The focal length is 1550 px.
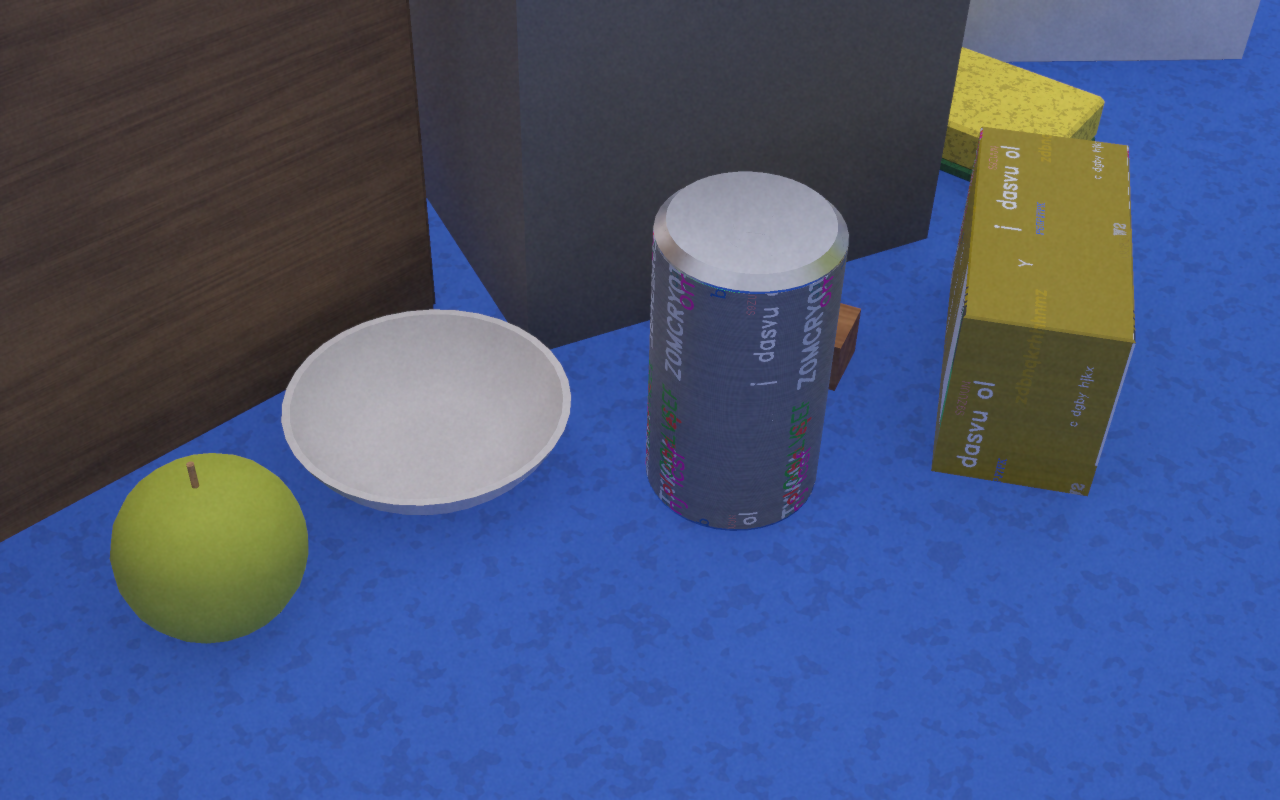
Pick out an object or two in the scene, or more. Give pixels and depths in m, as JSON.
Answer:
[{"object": "bowl", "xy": [426, 410], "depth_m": 0.623}]

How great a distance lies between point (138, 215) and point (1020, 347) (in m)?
0.315

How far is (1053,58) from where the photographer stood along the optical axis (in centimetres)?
83.8

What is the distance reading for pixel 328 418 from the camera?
60.6cm

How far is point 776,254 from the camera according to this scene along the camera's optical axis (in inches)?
20.03

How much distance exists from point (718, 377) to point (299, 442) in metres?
0.163

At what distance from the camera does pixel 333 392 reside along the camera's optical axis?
2.008 ft

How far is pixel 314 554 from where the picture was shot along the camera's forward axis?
0.571 meters

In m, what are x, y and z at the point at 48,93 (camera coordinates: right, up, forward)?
(-0.187, 0.097, 0.491)

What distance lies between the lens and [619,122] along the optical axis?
597mm

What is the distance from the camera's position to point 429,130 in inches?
27.44

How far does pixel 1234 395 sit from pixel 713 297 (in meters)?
0.265

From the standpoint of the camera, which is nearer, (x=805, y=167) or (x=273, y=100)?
(x=273, y=100)

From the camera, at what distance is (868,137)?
0.662 metres

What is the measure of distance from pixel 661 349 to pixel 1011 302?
0.424ft

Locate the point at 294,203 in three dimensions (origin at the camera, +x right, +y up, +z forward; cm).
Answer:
(-13.1, 7.4, 58.7)

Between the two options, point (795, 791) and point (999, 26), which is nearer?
point (795, 791)

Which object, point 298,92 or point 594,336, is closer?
point 298,92
